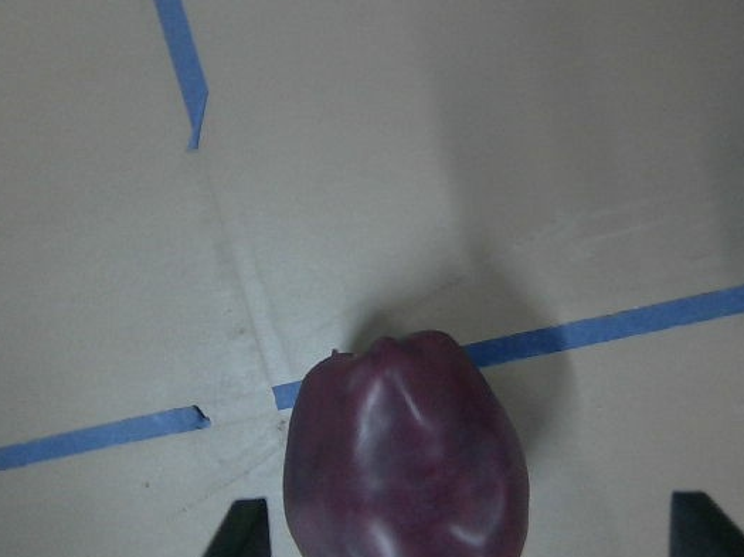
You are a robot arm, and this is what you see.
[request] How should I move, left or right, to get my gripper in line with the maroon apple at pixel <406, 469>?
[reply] left
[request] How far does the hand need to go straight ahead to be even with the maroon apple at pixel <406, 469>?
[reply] 3.8 centimetres
